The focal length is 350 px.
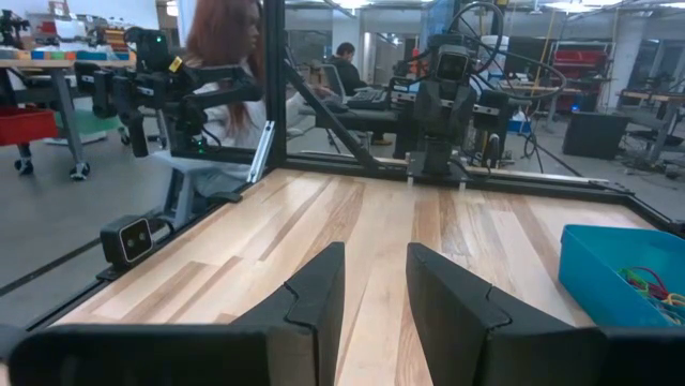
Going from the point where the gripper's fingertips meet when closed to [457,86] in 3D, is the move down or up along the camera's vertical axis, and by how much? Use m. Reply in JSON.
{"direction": "up", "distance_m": 0.191}

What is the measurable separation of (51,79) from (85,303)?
3478 mm

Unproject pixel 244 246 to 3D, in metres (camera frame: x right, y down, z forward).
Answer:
(-0.135, 0.068, 0.473)

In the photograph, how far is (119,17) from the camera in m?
3.686

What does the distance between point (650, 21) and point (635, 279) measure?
4693 mm

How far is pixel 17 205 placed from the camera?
8.237 ft

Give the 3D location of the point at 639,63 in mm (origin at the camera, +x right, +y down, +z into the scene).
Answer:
(3191, -1420, 3695)

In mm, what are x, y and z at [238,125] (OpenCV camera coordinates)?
(-267, -177, 879)

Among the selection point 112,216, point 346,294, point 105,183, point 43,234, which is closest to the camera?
point 346,294

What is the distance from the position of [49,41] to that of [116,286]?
389.4 centimetres

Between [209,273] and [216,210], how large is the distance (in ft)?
0.605

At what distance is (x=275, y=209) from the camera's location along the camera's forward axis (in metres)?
0.587

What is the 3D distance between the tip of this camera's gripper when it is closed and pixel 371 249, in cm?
37.4

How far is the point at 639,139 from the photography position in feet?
12.349

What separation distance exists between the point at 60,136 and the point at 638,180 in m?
5.666

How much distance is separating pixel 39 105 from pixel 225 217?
3.701 meters

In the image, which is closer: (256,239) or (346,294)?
(346,294)

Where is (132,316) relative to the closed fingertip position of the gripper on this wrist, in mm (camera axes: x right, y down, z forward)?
(-218, 100, 229)

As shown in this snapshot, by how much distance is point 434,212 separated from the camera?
0.606m

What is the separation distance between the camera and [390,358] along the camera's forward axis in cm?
30.3

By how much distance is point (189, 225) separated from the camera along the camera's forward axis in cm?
51.9

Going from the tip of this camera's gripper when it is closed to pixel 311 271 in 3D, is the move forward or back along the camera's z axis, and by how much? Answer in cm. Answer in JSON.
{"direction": "back", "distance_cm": 2.7}

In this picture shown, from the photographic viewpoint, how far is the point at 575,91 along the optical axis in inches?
154.88

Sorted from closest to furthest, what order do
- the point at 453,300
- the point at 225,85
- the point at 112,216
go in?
the point at 453,300 < the point at 225,85 < the point at 112,216

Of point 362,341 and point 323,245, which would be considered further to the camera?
point 323,245

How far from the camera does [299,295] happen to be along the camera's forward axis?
0.070 meters

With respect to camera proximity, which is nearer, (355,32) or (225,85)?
(225,85)
